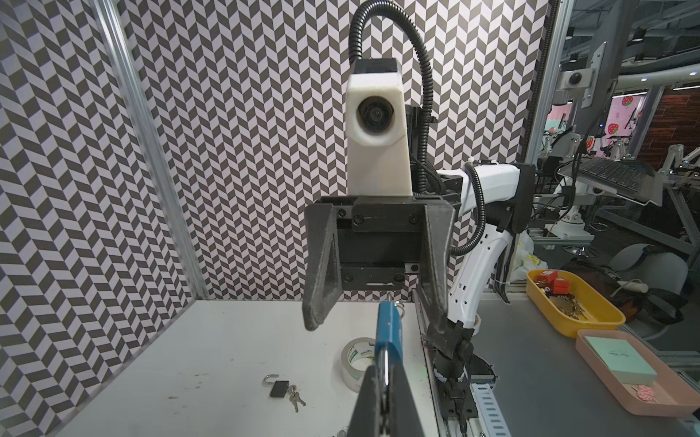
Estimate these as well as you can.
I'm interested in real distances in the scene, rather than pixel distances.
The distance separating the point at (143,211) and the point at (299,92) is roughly 51 cm.
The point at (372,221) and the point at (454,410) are 47 cm apart.
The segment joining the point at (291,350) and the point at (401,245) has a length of 54 cm.
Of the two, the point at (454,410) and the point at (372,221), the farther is the point at (454,410).
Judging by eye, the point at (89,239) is 53 cm from the camera.
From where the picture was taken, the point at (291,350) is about 61 cm away.
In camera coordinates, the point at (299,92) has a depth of 63 cm.
